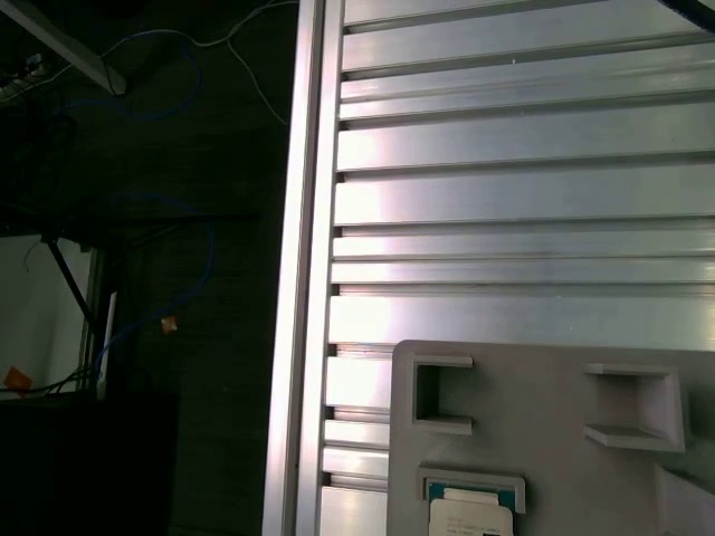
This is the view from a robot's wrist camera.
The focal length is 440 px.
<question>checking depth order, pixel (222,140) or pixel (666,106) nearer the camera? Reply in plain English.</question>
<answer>The closer one is pixel (666,106).</answer>
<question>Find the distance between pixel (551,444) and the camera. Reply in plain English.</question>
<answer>Roughly 27 centimeters from the viewpoint.</answer>
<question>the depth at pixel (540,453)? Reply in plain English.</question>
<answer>It's about 27 centimeters away.</answer>
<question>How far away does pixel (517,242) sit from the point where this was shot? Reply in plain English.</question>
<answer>Looks like 28 centimeters.</answer>
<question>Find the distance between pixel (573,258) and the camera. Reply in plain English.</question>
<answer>27 centimeters or so.</answer>
